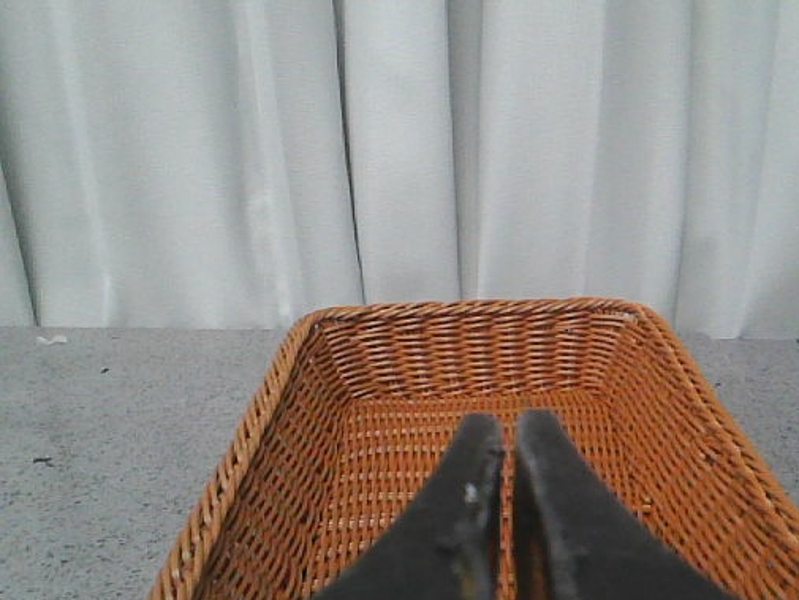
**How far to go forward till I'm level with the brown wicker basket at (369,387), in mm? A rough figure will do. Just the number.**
368

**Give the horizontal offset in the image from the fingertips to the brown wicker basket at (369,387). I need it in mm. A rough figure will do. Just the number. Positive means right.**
-86

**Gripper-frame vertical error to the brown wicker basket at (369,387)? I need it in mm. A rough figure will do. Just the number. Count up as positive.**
-176

